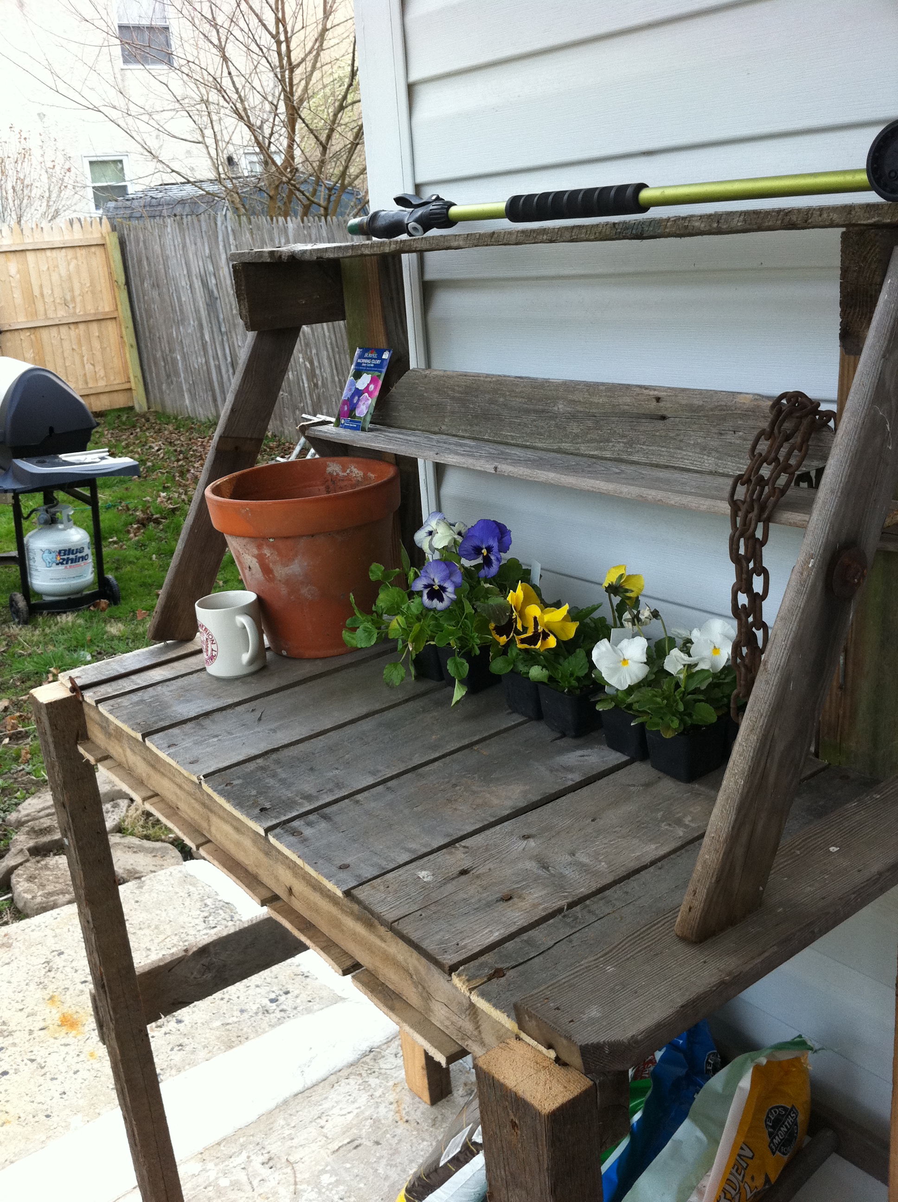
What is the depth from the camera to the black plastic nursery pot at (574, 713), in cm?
133.2
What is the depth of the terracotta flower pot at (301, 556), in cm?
157.4
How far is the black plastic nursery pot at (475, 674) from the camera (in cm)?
147.9
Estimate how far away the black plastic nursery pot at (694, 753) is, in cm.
120.8
